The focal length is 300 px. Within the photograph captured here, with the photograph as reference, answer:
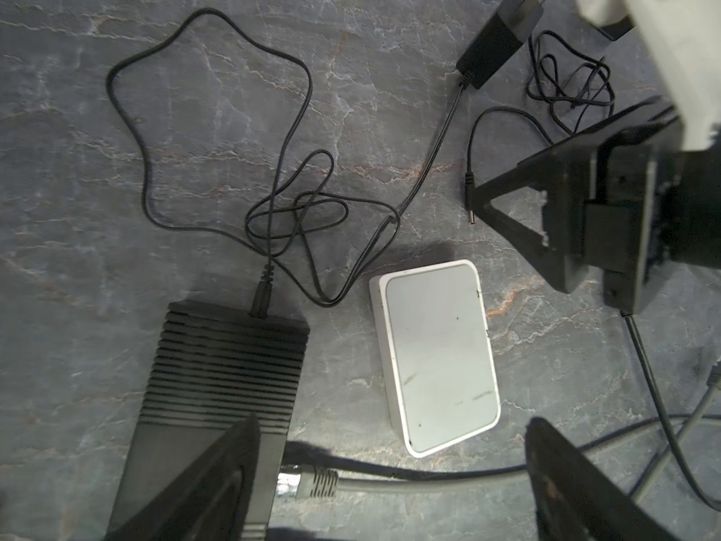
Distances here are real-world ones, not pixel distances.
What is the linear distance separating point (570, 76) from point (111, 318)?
37.9 cm

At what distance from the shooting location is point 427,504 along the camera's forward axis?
0.665ft

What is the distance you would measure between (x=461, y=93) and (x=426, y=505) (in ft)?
0.905

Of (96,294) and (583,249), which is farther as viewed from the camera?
(96,294)

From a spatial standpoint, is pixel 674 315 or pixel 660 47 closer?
pixel 660 47

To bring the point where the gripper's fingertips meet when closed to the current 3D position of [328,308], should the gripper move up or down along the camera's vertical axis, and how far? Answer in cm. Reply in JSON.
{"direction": "up", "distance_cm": 2.7}

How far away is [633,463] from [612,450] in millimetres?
29

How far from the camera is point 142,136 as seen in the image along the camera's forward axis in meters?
0.173

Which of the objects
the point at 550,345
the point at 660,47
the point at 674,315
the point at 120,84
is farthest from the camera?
the point at 674,315

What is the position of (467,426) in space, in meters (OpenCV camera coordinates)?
(0.068, 0.092, 0.190)

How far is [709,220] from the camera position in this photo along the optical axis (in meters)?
0.103

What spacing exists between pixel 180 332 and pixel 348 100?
163mm

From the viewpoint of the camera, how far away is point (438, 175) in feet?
0.717

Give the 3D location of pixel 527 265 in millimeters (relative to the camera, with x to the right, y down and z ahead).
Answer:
(135, -4, 235)

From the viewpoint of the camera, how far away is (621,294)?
0.386 feet

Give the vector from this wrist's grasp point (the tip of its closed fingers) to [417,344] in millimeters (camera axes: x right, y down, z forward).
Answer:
(28, -7, 90)

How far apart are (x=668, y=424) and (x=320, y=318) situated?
0.313 metres

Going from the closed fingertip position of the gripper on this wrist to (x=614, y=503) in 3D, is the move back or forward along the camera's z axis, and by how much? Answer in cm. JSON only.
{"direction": "back", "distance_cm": 3.6}

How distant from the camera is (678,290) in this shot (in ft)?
0.929

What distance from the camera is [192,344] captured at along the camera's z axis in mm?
149

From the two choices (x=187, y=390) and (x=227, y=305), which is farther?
(x=227, y=305)

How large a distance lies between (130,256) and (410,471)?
0.668ft

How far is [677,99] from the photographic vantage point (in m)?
0.098

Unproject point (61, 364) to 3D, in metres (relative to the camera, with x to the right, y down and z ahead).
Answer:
(-0.143, 0.042, 0.159)

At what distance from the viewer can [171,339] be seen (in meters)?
0.147

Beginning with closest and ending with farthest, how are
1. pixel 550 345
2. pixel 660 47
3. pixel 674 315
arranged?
pixel 660 47, pixel 550 345, pixel 674 315

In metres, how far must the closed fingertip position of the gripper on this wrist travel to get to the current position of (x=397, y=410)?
0.095
